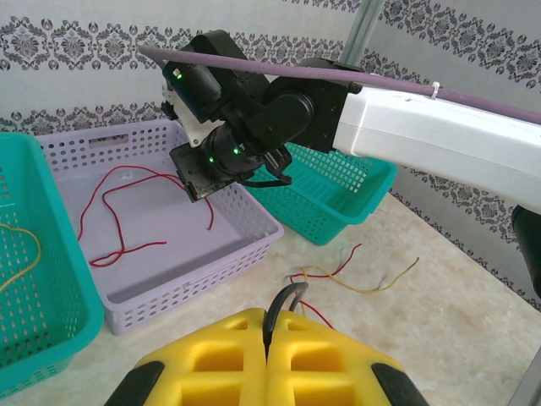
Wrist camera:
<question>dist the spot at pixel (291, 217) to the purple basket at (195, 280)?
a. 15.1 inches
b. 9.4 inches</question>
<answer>b</answer>
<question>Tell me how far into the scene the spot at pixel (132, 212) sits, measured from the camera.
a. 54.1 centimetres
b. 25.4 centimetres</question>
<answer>a</answer>
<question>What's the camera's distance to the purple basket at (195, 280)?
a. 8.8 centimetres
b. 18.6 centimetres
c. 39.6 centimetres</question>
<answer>c</answer>
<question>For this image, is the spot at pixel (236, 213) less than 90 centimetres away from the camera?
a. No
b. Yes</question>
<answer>b</answer>
